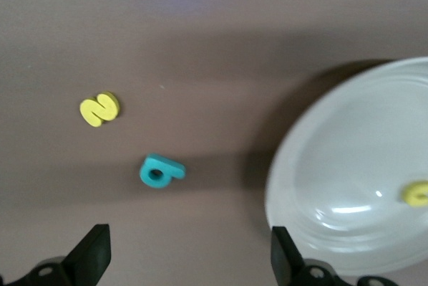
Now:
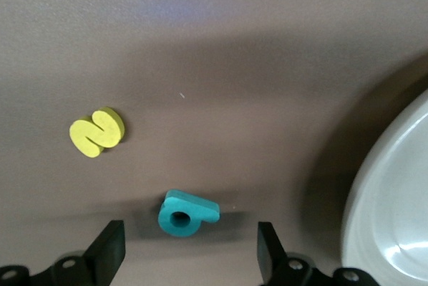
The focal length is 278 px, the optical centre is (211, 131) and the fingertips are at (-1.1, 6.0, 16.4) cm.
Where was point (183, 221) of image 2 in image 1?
[158, 176]
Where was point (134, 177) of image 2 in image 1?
[125, 142]
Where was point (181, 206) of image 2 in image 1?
[157, 165]
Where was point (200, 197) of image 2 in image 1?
[172, 160]
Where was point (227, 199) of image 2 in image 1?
[191, 162]
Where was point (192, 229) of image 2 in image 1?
[164, 182]
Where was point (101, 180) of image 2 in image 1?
[100, 144]
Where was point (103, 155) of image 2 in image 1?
[103, 126]
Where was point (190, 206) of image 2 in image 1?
[164, 166]
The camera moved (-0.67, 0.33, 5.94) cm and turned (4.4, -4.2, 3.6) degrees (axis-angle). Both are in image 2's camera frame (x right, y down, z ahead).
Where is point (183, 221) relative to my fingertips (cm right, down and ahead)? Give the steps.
In image 1: (158, 176)
Lens distortion: small
Corrected for the turn = (158, 176) rotated by (-4.4, 4.2, -3.6) degrees = (182, 200)
Disparity in y = 200 − 221 = -21 px
Pixels from centre = 200 − 131 = 69 px
Depth = (focal length × move down − pixels from centre × move ahead) ÷ disparity = (278 × 0.33 − 69 × 5.94) ÷ (-21) = (91.74 − 409.86) ÷ (-21) = -318.12 ÷ (-21) = 15.1 cm
Right of the camera = (x − centre x) × depth ÷ focal length = (183 − 211) × 15.1 ÷ 278 = -1.5 cm
Down from the camera = (y − centre y) × depth ÷ focal length = (221 − 131) × 15.1 ÷ 278 = 4.9 cm
Offset = (right, down, depth) − fingertips = (-1.5, 4.9, 15.1) − (-1.1, 6.0, 16.4) = (-0.4, -1.1, -1.3) cm
If I closed now, would that point be between the fingertips? maybe
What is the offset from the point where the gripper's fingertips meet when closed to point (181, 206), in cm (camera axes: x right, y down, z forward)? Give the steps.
In image 1: (157, 165)
Lens distortion: small
Corrected for the turn = (157, 165) rotated by (-4.4, 4.2, -3.6) degrees = (180, 189)
Disparity in y = 189 − 206 = -17 px
Pixels from centre = 189 − 131 = 58 px
Depth = (focal length × move down − pixels from centre × move ahead) ÷ disparity = (278 × 0.33 − 58 × 5.94) ÷ (-17) = (91.74 − 344.52) ÷ (-17) = -252.78 ÷ (-17) = 14.9 cm
Right of the camera = (x − centre x) × depth ÷ focal length = (181 − 211) × 14.9 ÷ 278 = -1.6 cm
Down from the camera = (y − centre y) × depth ÷ focal length = (206 − 131) × 14.9 ÷ 278 = 4.0 cm
Offset = (right, down, depth) − fingertips = (-1.6, 4.0, 14.9) − (-1.1, 6.0, 16.4) = (-0.5, -2.0, -1.5) cm
If I closed now, would that point be between the fingertips? no
